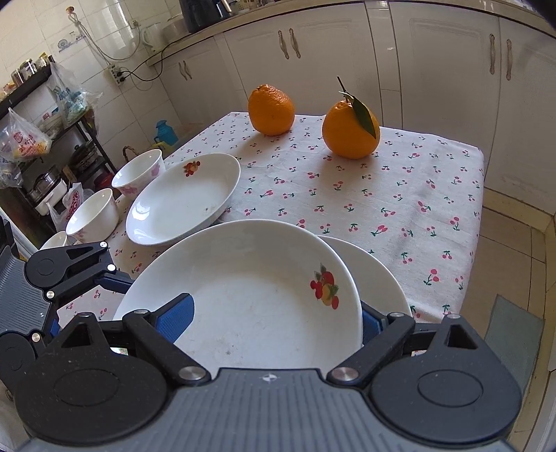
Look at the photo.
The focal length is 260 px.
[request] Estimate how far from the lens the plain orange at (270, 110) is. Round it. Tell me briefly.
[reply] Maybe 39 cm.
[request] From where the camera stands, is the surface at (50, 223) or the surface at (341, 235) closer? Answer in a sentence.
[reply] It's the surface at (341, 235).
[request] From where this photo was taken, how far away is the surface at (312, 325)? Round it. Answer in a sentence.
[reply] That's 14 cm.
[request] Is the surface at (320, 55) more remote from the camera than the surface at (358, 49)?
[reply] Yes.
